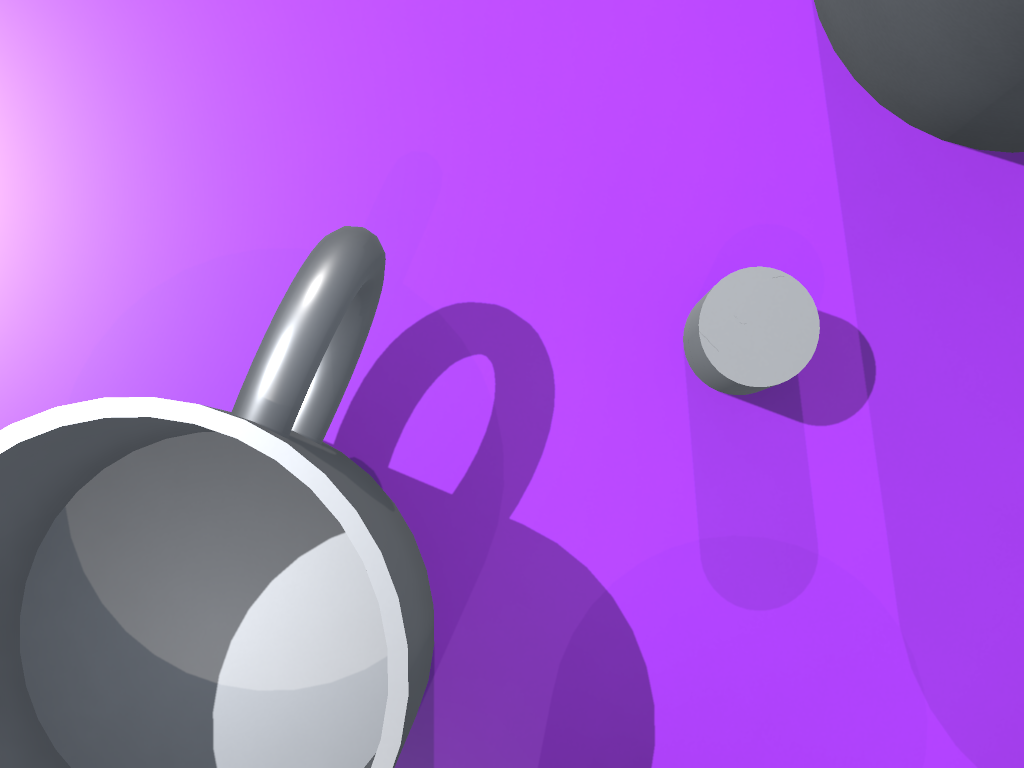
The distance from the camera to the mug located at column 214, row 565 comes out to 32.1 cm.
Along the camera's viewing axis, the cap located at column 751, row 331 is 29.9 cm out.
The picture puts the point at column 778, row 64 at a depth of 33.0 cm.
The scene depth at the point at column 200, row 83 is 33.0 cm.
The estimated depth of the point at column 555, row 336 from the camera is 32.7 cm.
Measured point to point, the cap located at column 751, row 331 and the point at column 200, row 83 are 12.0 cm apart.
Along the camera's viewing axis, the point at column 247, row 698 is 31.9 cm out.
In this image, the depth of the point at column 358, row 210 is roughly 32.9 cm.
